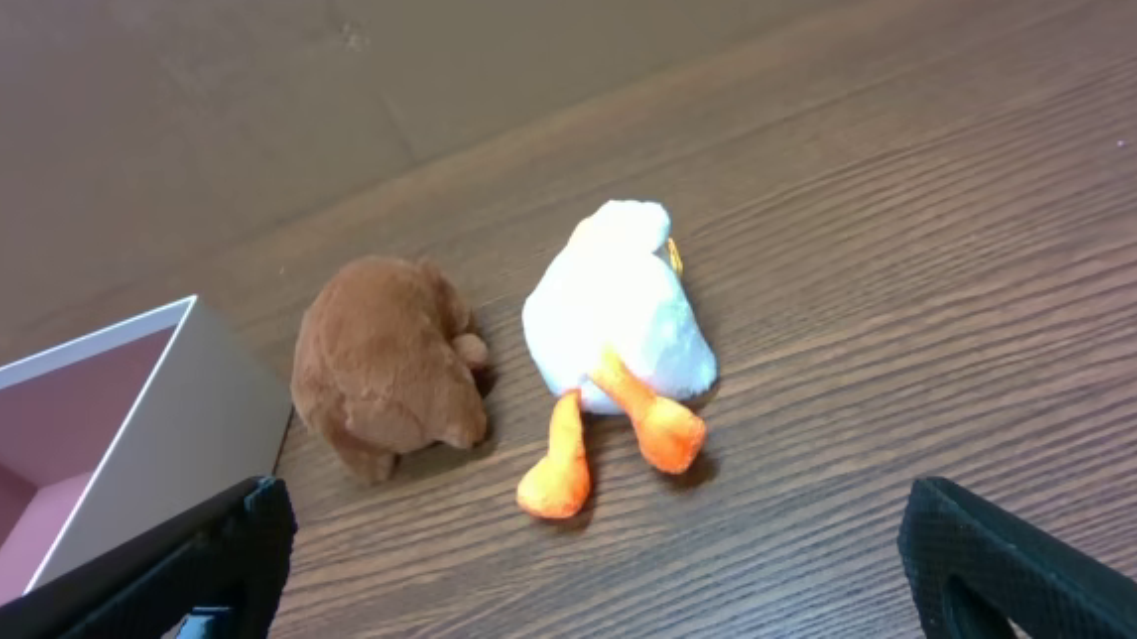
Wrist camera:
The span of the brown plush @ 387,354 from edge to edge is 3.9 inches.
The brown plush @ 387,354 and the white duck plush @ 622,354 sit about 4.1 inches from each other.
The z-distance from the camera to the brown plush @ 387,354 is 11.3 inches.
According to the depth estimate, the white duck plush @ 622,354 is 10.6 inches from the camera.
